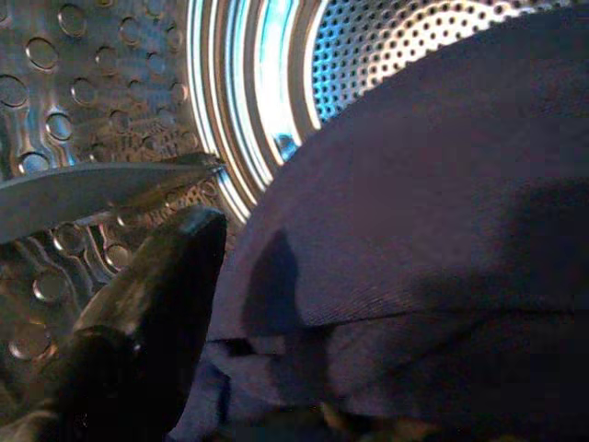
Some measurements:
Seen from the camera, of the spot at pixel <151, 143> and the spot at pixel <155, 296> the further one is the spot at pixel <151, 143>.
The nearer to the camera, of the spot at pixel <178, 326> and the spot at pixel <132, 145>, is the spot at pixel <178, 326>.
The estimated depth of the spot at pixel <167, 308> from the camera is 6 cm.
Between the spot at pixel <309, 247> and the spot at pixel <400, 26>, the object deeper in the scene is the spot at pixel <400, 26>.
